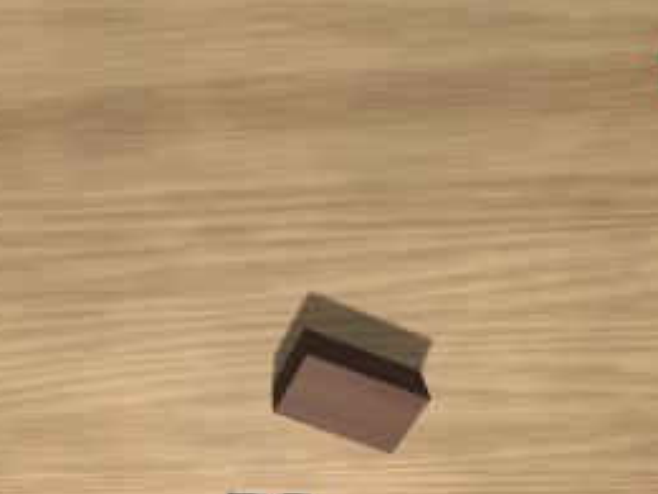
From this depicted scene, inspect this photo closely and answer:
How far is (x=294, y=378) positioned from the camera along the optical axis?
27.0cm

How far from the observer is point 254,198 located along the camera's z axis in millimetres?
256

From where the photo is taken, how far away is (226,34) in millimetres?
230

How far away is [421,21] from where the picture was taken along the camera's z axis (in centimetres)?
23.5

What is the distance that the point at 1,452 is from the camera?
0.979 feet

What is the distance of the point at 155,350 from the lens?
282 millimetres

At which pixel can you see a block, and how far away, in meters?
(350,391), 0.275 meters

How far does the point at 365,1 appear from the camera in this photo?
0.755 ft

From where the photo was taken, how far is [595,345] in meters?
0.301
